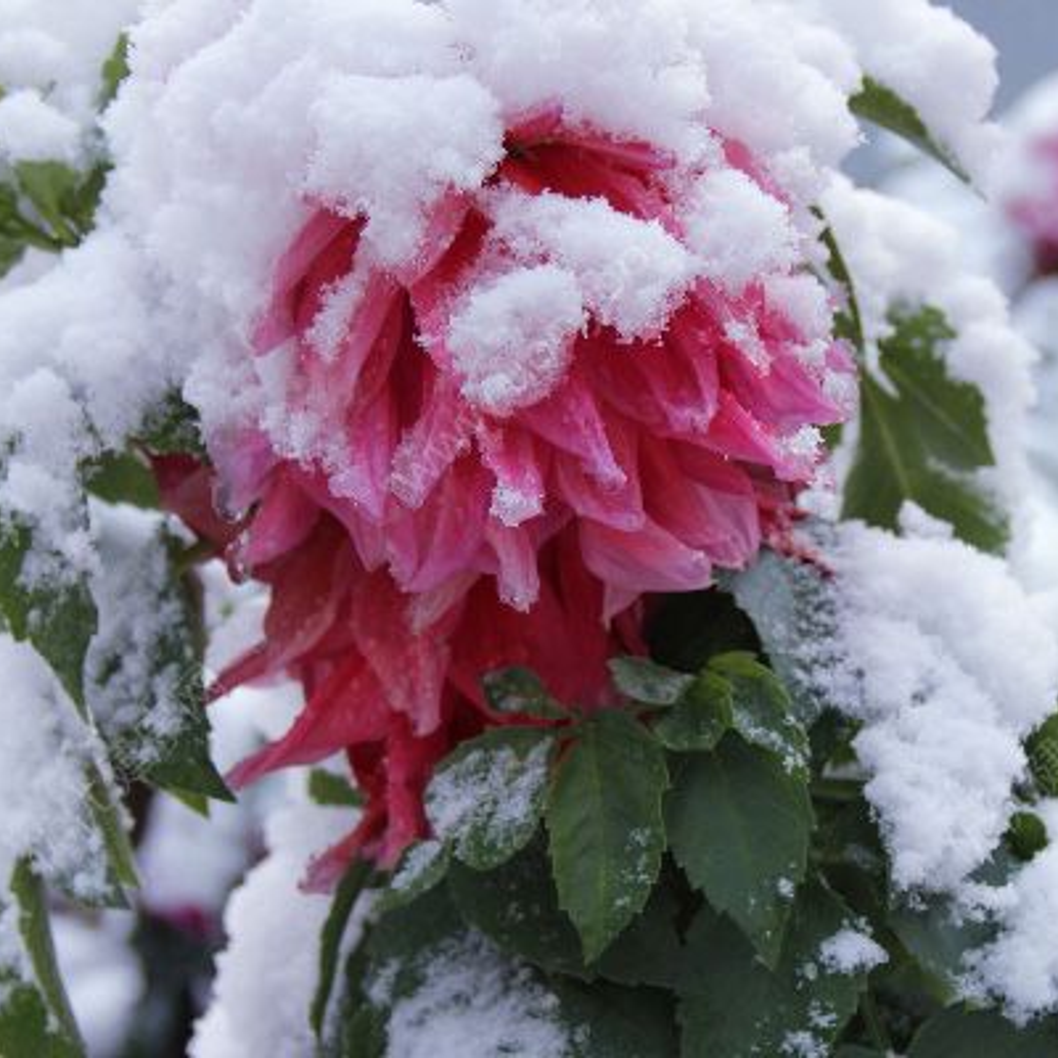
viewer distance to the green leaf located at [152, 662] - 68.6cm.
the snow-covered leaf located at [607, 826] distance to camera - 63.9cm.
viewer distance to the point at [977, 580] - 71.8cm.
measured depth of the point at [998, 681] - 69.6cm.
depth reading for the point at [183, 78] - 63.4cm.
the snow-covered flower located at [511, 437] z-depth - 62.3cm.
